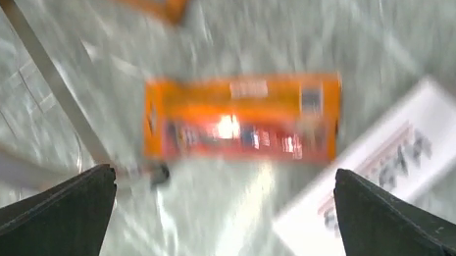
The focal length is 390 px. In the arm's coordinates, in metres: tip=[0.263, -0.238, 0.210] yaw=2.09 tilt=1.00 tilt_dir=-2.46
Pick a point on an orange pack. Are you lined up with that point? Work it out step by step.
Orange pack: pixel (282, 118)
Where the gripper would land if lowered vertically: (288, 173)
Offset right in the image ~ -0.003 m
Offset up in the image ~ 0.048 m
Image right, in the arm's axes = (cos(yaw), sin(yaw)) = (cos(2.09), sin(2.09)) = (-0.496, 0.868)
Image up, in the arm's axes = (-sin(yaw), cos(yaw)) = (-0.868, -0.496)
Move = offset right * image right + offset up * image up = -0.003 * (-0.496, 0.868) + 0.048 * (-0.868, -0.496) = (-0.040, -0.026) m
New position = tip + move = (0.263, -0.238) + (-0.040, -0.026) = (0.223, -0.264) m
Length of the move = sqrt((-0.040)**2 + (-0.026)**2) = 0.048 m
Lined up (within 0.02 m)? 0.048 >= 0.02, so no
